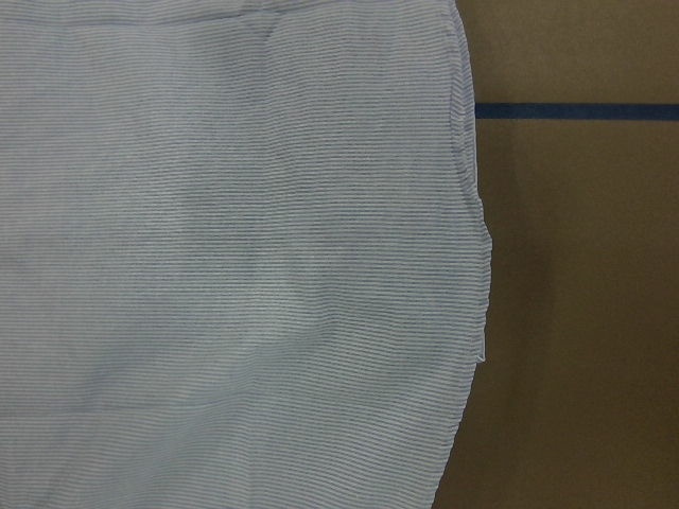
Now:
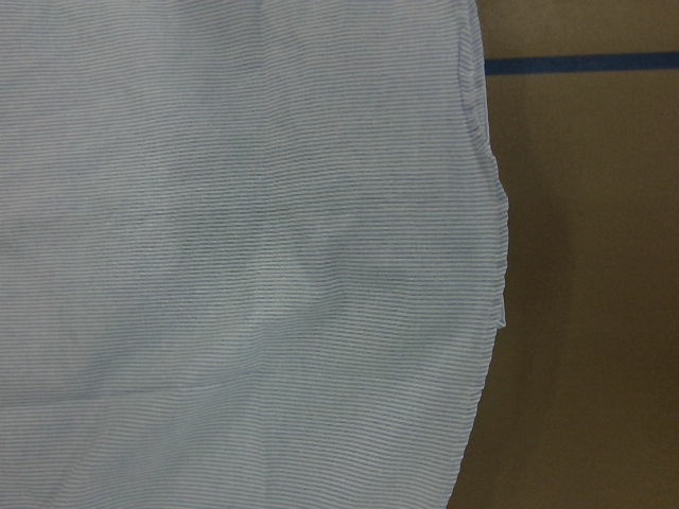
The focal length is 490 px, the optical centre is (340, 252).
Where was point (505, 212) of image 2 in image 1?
[489, 252]
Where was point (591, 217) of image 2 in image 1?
[572, 259]
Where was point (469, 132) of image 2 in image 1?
[458, 173]
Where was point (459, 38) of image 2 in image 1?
[452, 84]
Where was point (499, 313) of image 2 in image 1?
[479, 348]
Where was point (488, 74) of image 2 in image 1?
[478, 118]
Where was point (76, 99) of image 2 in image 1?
[86, 122]
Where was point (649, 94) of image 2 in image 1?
[631, 144]
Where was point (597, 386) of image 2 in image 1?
[572, 421]
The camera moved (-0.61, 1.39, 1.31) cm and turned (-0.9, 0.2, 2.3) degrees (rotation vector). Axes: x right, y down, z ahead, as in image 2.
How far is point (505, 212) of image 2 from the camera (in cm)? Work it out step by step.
In image 1: (489, 252)
Lens distortion: small
Corrected for the turn = (489, 252) rotated by (0.9, -0.2, -2.3) degrees = (487, 238)
Parallax in y = 238 - 212 = 26 px
Pixels from centre = 238 - 252 = -14 px
Depth = (focal length * move down - pixels from centre * move ahead) / parallax = (490 * 1.39 - (-14) * 1.31) / 26 = (681.1 - (-18.34)) / 26 = 699.44 / 26 = 26.9 cm
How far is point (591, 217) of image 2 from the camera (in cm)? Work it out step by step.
In image 1: (572, 259)
Lens distortion: small
Corrected for the turn = (572, 259) rotated by (0.9, -0.2, -2.3) degrees = (570, 242)
Parallax in y = 242 - 217 = 25 px
Pixels from centre = 242 - 252 = -10 px
Depth = (focal length * move down - pixels from centre * move ahead) / parallax = (490 * 1.39 - (-10) * 1.31) / 25 = (681.1 - (-13.1)) / 25 = 694.2 / 25 = 27.8 cm
